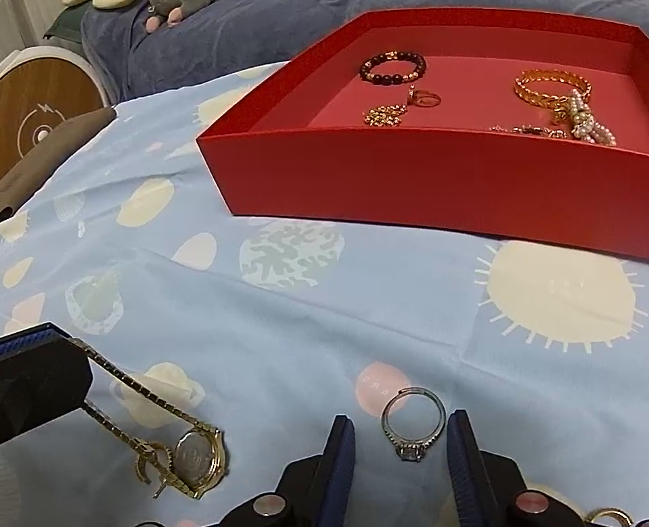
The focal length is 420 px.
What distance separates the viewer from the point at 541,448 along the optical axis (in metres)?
0.10

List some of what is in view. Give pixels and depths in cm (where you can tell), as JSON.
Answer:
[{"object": "silver ring", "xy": [413, 423]}, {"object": "red tray", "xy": [466, 187], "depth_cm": 15.2}, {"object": "dark bead bracelet", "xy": [393, 68]}, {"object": "gold bangle", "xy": [552, 86]}, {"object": "pearl strand", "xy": [588, 127]}, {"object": "small gold earring", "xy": [606, 516]}]

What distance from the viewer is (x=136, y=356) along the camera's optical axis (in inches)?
6.64

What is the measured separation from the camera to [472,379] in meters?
0.12

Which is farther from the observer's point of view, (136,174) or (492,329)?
(136,174)

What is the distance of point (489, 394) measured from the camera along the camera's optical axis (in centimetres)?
11.9

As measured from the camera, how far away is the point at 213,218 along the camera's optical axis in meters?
0.23

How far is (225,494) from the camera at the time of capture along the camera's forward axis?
11.9cm

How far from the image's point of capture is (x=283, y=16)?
2.550ft

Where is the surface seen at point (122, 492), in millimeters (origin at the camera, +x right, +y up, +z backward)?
(-81, -81, -127)

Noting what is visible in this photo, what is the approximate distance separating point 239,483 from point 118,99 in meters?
1.26

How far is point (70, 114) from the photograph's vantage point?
3.150 ft

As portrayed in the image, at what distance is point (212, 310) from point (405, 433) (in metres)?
0.10

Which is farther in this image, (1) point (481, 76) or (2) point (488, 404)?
(1) point (481, 76)

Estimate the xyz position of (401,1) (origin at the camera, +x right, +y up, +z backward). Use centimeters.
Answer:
(11.8, 49.7, -66.3)

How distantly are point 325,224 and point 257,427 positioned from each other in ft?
0.33

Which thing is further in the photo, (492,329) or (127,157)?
(127,157)

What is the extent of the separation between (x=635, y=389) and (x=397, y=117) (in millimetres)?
215
